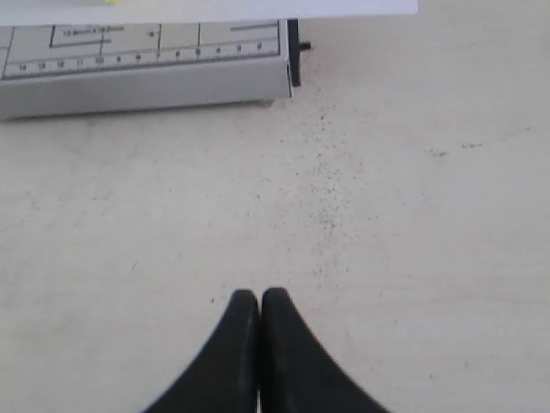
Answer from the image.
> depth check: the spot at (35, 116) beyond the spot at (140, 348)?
Yes.
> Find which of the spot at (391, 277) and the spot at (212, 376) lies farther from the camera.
The spot at (391, 277).
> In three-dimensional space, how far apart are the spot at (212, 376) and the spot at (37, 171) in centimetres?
21.7 centimeters.
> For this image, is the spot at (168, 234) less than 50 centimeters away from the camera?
Yes.
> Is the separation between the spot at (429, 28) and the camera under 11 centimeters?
No.
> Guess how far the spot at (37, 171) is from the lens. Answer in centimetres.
25.8 centimeters.
